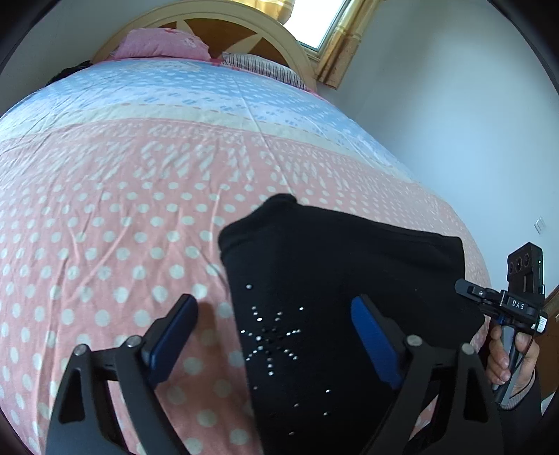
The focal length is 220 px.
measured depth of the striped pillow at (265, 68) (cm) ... 107.3
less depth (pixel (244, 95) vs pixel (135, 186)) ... pixel (135, 186)
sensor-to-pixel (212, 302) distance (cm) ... 12.0
